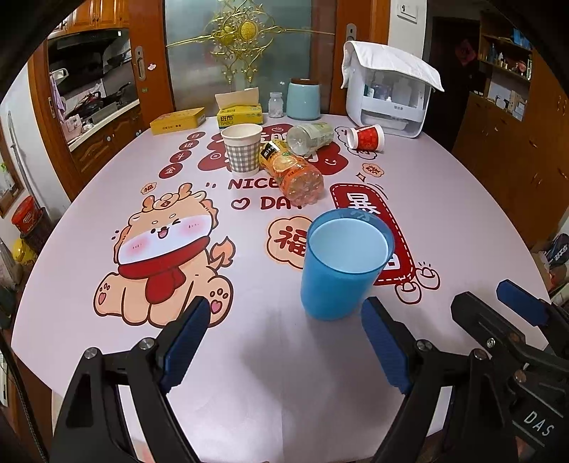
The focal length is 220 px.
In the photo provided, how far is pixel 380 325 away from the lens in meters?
0.09

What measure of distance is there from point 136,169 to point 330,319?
54.2cm

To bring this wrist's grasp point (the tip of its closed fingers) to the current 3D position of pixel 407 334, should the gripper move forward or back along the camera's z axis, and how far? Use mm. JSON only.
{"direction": "back", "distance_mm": 54}

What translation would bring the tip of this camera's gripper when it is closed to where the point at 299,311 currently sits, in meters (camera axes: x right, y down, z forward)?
(0.018, 0.039, 0.093)

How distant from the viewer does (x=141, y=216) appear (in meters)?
0.32

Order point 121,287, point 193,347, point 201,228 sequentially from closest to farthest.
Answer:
point 193,347, point 121,287, point 201,228

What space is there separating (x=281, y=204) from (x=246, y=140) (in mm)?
122

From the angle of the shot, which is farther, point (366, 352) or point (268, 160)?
point (268, 160)

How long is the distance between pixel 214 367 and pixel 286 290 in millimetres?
114

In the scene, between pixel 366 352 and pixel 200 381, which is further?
pixel 366 352

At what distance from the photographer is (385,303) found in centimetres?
22.7

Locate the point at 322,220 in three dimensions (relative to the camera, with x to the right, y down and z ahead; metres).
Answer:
(0.032, -0.017, 0.174)

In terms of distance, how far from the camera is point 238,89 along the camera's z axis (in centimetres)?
65.3

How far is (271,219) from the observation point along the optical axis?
314 millimetres

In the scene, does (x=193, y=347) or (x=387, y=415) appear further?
(x=387, y=415)

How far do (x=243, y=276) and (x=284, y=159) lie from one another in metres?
0.19

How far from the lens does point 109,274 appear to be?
0.24 metres

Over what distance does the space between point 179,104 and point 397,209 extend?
0.82m

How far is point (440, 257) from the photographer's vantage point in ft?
0.89

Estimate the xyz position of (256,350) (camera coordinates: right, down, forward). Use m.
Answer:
(-0.026, 0.106, 0.194)

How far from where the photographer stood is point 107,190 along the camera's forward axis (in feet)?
1.26

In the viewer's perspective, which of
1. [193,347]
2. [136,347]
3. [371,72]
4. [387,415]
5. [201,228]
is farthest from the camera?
[371,72]

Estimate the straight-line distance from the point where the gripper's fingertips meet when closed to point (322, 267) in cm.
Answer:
3.4

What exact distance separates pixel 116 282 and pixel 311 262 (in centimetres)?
26.5

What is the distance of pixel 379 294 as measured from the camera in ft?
0.77

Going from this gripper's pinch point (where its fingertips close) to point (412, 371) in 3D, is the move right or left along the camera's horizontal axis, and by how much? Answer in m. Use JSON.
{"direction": "right", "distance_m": 0.047}

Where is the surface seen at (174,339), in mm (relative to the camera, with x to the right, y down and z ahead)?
(-45, 40, 77)
